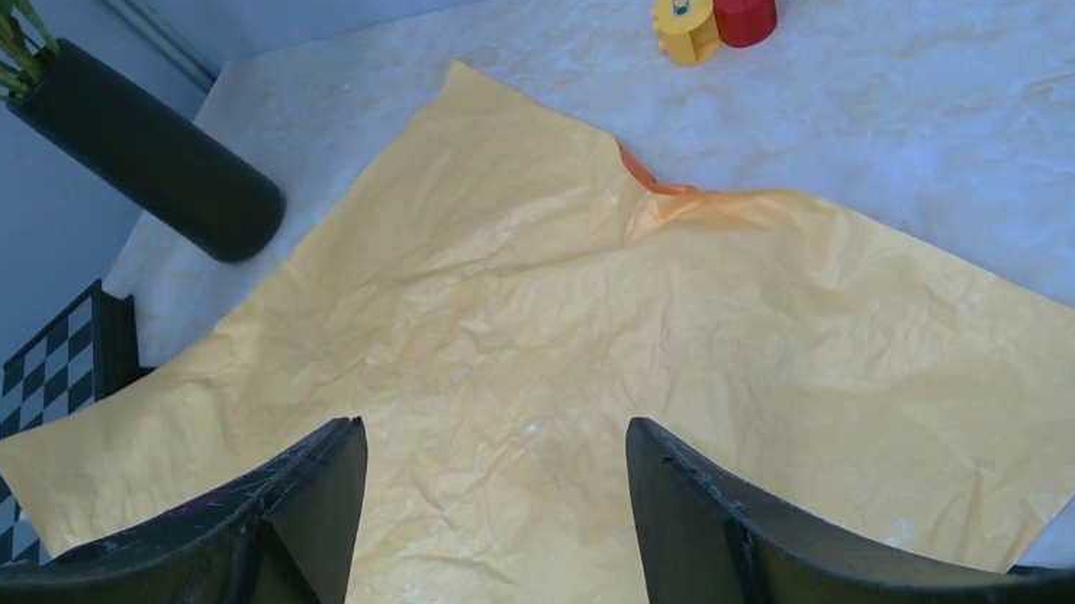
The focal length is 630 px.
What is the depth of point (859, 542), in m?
0.078
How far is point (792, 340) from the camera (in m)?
0.335
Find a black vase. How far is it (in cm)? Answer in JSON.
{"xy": [86, 108], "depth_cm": 47.9}
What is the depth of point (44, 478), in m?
0.485
